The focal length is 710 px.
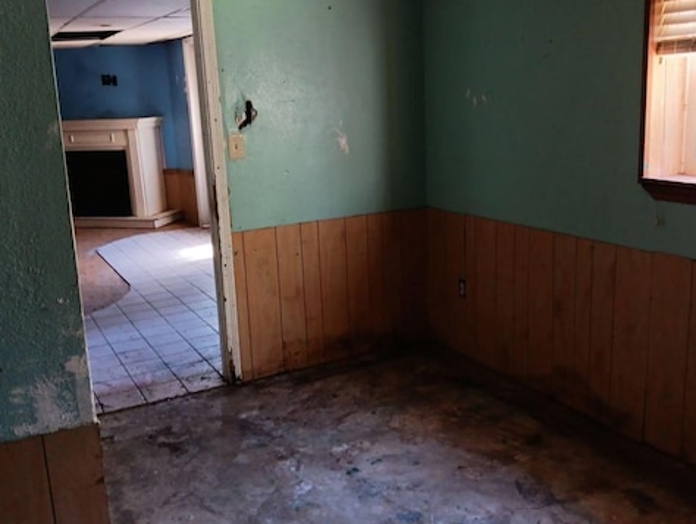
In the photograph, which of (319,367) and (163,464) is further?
(319,367)

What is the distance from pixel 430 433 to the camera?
308 centimetres

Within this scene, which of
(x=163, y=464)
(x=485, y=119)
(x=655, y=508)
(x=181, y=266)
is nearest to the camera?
(x=655, y=508)

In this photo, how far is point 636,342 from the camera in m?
2.85

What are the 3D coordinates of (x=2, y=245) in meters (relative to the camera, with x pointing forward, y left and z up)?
(1.25, 0.60, 0.03)

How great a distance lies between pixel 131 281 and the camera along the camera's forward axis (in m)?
5.86

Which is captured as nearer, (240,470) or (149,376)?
(240,470)

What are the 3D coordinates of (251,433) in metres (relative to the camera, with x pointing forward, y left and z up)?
(3.17, 0.42, -0.76)

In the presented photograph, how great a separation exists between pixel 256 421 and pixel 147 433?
1.57 feet

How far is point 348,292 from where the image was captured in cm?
393

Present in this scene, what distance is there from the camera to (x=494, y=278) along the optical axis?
359 centimetres

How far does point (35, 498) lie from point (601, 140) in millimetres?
2405

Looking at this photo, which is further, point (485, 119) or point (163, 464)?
point (485, 119)

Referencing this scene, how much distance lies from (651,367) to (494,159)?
4.09ft

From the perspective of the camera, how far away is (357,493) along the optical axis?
265 cm

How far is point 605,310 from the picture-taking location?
2976mm

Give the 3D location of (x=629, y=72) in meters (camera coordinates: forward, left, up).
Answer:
(2.69, -1.08, 0.73)

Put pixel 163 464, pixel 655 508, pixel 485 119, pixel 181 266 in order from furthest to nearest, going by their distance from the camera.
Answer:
pixel 181 266 → pixel 485 119 → pixel 163 464 → pixel 655 508

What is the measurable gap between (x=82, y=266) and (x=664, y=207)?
5232 millimetres

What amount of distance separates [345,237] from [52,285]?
8.63 ft

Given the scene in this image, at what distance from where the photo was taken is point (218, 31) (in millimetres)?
3360

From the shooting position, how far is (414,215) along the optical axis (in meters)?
4.02

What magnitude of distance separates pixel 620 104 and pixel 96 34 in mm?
6015
